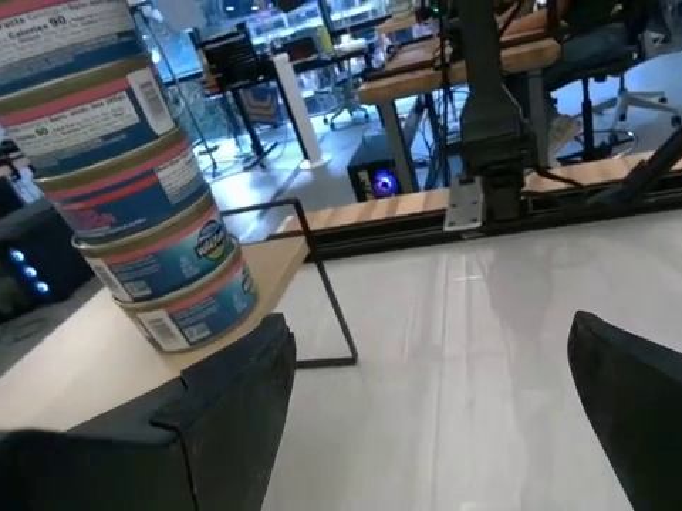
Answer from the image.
Prompt: Quick check: how far is the spot at pixel column 578, row 207 from the spot at pixel column 603, row 146 in inches? A rough figure will do.
Response: 87

Prompt: From the camera, how far is the spot at pixel column 293, row 115 in inches? A rough figure will do.
Response: 142

Prompt: What depth does the camera see the spot at pixel column 347, row 253 at in inches? A rough figure will do.
Response: 26

Prompt: Could you estimate how far the spot at pixel column 603, row 146 is from the camera in inches? A rough figure will do.
Response: 93

